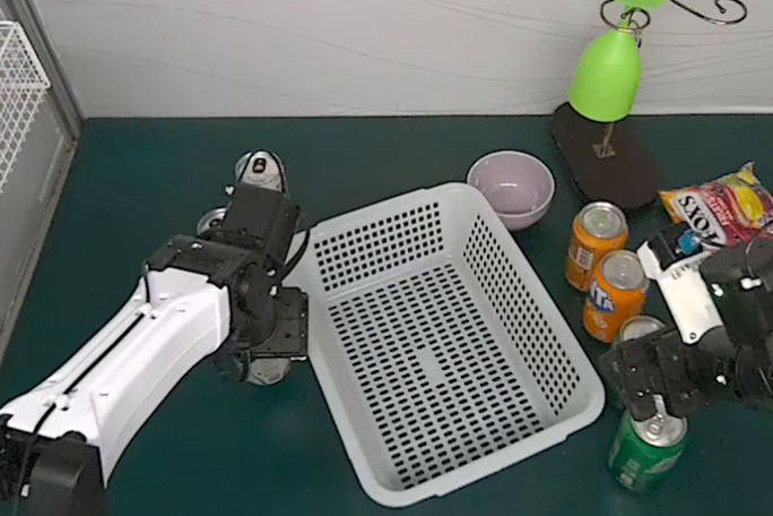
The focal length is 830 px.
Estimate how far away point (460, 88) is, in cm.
125.3
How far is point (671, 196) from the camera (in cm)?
113.5
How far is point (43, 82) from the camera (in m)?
0.820
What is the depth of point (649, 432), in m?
0.816
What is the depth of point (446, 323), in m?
1.017
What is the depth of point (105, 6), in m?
1.099
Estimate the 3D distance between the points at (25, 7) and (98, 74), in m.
0.140
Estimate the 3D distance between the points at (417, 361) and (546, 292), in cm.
17.7
